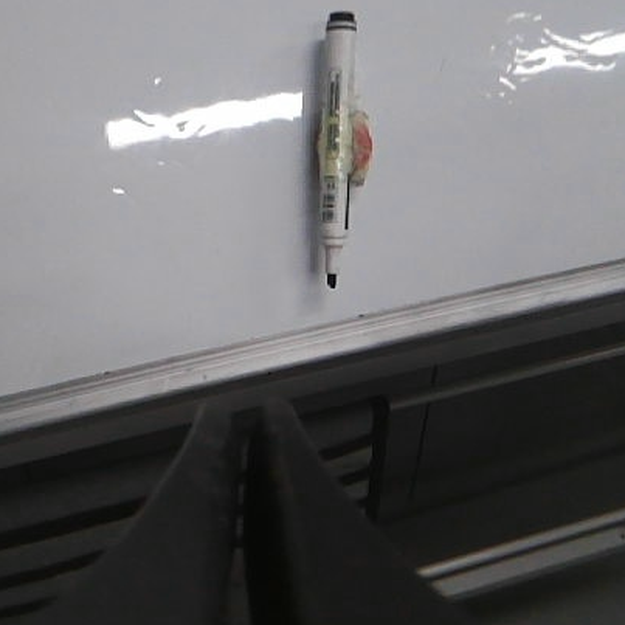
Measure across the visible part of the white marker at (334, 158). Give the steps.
Physical size ≈ 13.4 cm
Opposite edges: (331, 287), (338, 11)
Size in the image = √((338 − 331)² + (287 − 11)²) = 276 px
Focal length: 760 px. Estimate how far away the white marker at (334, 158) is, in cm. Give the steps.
Distance = focal length × physical size / size in the image = 760 × 13.4 / 276 = 36.9 cm
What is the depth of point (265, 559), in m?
0.090
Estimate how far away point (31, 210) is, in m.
0.366
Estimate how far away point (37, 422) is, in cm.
37.2
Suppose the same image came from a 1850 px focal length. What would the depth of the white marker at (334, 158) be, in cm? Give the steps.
Distance = focal length × physical size / size in the image = 1850 × 13.4 / 276 = 89.8 cm
